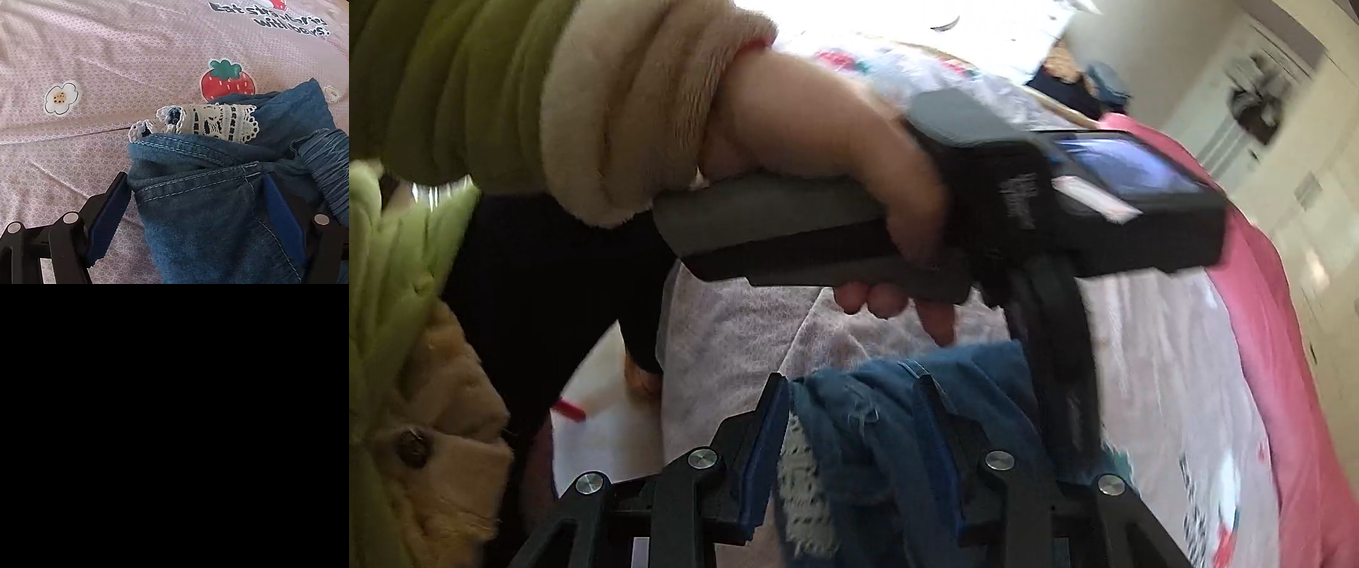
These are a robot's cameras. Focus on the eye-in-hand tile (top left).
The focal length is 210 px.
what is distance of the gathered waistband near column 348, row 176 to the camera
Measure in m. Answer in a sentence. I'd estimate 0.095 metres.
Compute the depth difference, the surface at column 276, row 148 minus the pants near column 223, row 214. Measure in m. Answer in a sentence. It's 0.039 metres deeper.
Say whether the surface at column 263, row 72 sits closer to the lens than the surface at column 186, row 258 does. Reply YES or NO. NO.
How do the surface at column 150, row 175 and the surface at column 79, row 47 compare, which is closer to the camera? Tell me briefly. Looks like the surface at column 150, row 175.
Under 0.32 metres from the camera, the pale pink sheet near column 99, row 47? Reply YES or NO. YES.
